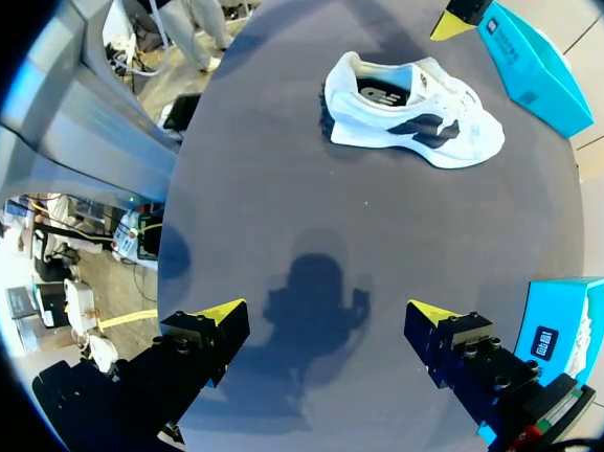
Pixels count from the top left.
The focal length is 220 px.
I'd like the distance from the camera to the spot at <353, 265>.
0.270 m
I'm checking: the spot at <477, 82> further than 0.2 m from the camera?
yes
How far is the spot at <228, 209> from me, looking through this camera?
0.296 m
